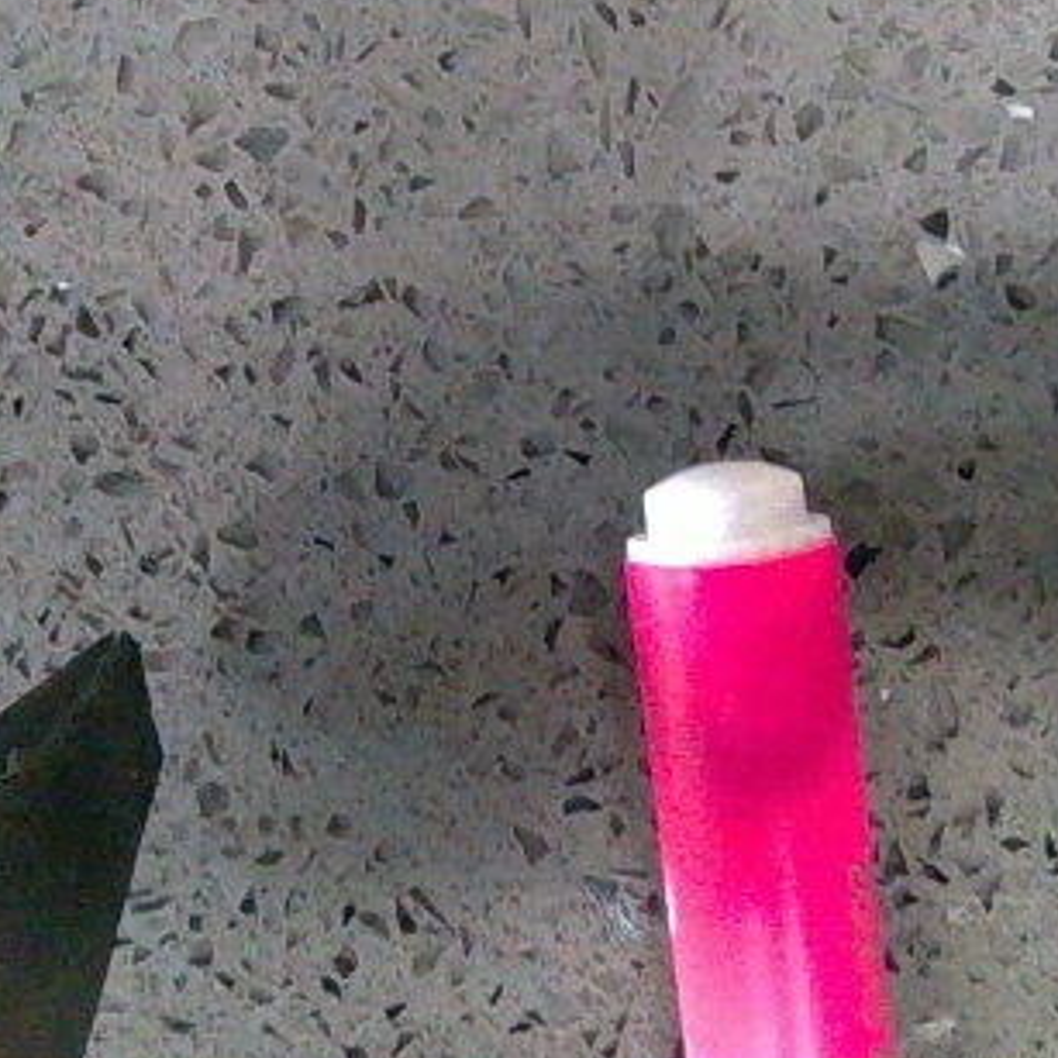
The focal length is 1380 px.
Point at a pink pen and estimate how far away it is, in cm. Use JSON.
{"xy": [766, 877], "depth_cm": 9.4}
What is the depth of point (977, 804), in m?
0.10
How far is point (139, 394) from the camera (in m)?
0.11
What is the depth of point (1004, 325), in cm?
10.4
